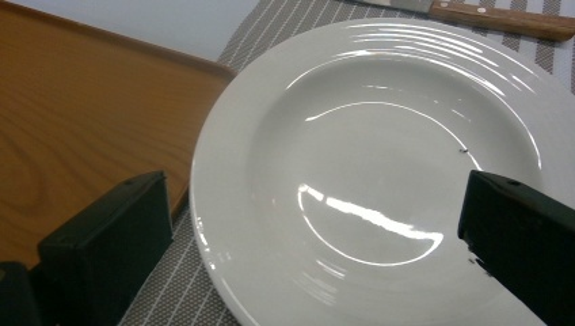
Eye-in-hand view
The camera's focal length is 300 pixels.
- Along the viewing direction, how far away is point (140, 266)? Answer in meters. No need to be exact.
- I'd say 0.07 meters.
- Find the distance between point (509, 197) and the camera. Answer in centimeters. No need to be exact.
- Depth: 7 centimeters.
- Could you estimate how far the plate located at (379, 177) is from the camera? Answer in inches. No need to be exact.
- Around 7 inches.
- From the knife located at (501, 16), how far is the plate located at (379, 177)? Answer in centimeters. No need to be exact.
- 16 centimeters
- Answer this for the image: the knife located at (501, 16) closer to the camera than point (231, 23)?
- Yep.
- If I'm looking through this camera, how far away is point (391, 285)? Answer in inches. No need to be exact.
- 6 inches, roughly.
